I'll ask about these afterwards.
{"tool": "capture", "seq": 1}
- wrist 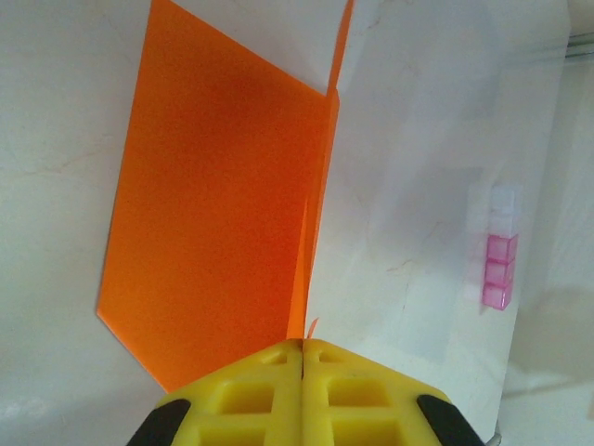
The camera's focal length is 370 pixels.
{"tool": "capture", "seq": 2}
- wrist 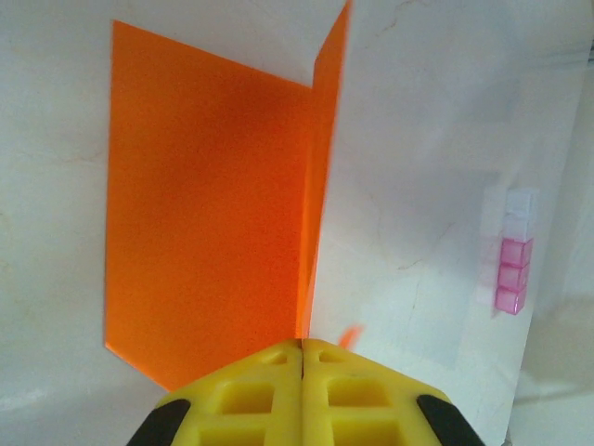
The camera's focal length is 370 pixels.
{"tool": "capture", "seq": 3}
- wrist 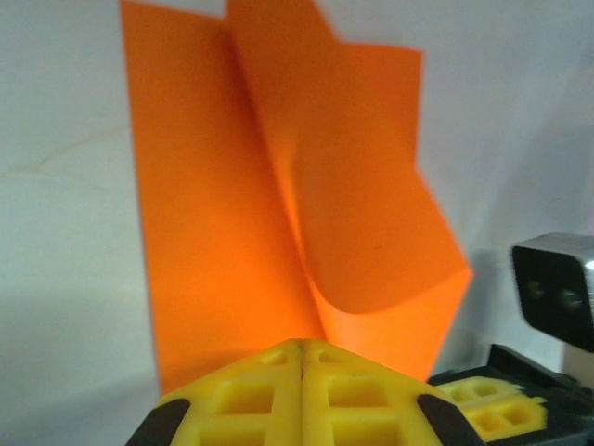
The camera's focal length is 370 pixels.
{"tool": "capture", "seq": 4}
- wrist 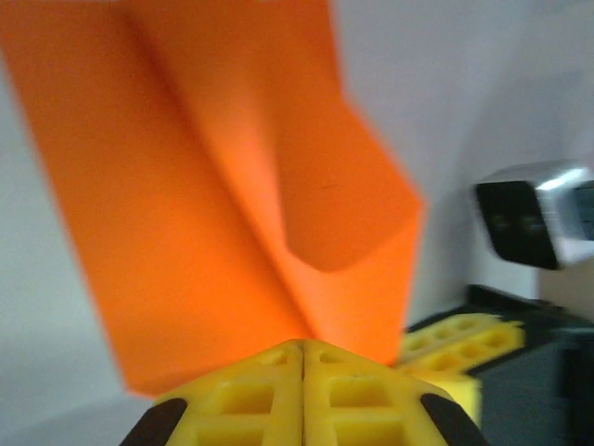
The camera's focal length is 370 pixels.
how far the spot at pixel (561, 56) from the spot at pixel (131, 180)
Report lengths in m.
0.292 m
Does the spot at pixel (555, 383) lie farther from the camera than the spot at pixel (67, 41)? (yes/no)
yes
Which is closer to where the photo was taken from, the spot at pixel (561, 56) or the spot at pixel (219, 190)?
the spot at pixel (219, 190)
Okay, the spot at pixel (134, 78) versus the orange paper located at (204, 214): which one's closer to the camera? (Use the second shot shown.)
the spot at pixel (134, 78)
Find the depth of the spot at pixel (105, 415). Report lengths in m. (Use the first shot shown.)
0.115 m
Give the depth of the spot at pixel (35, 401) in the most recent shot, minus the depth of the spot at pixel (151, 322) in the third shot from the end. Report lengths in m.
-0.039 m
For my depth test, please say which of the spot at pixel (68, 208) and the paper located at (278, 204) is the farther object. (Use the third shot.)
the paper located at (278, 204)
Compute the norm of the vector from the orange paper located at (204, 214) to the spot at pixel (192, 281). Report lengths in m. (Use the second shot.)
0.025 m
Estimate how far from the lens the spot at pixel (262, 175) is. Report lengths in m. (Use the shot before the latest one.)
0.102 m
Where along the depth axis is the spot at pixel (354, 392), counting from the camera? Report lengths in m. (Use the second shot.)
0.072 m
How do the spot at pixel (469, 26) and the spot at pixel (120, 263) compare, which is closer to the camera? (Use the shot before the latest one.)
the spot at pixel (120, 263)
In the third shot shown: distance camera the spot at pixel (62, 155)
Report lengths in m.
0.074 m
